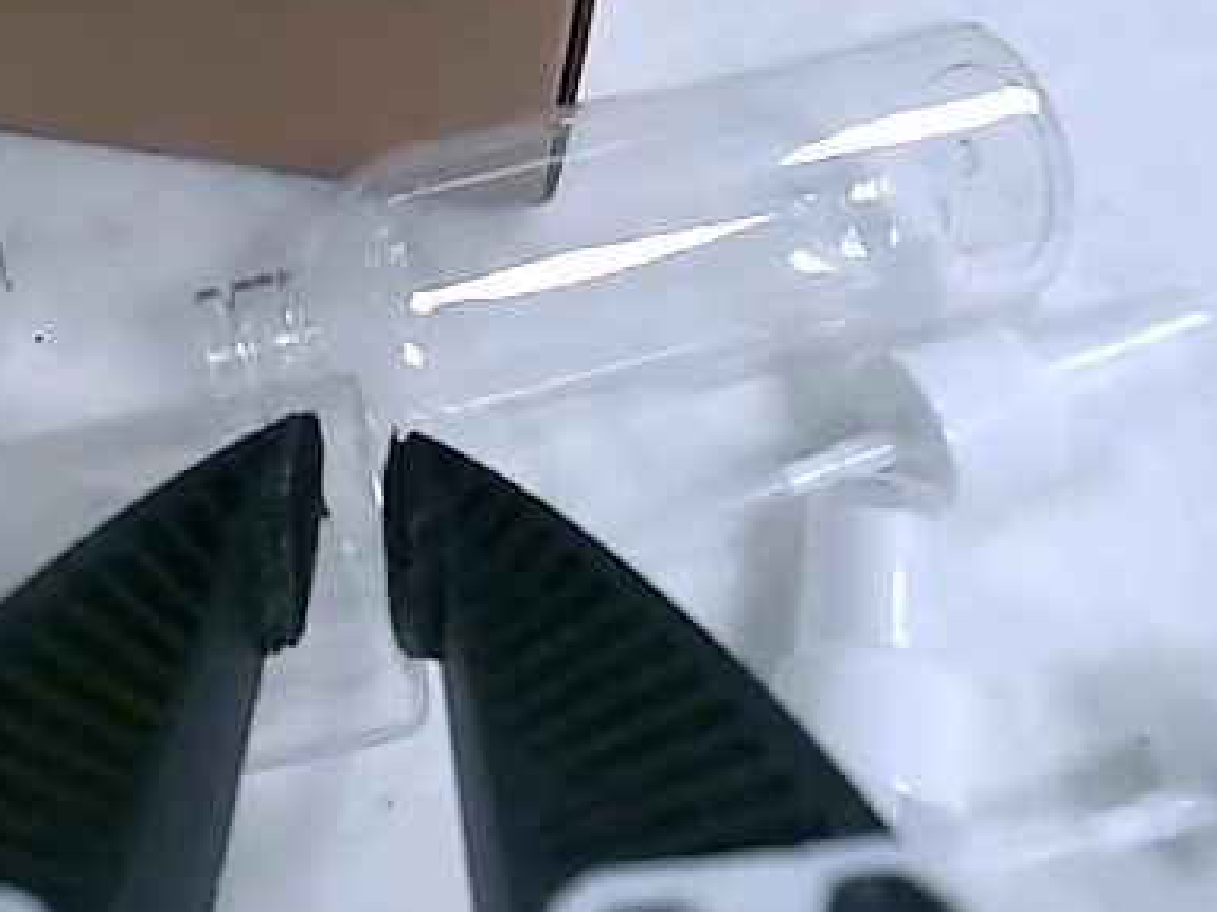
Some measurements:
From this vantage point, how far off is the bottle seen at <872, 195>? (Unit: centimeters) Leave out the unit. 21.9
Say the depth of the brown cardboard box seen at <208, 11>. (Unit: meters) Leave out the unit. 0.187
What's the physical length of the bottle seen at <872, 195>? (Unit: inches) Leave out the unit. 5.4
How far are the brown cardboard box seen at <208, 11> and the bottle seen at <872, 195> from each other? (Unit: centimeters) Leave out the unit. 10.4
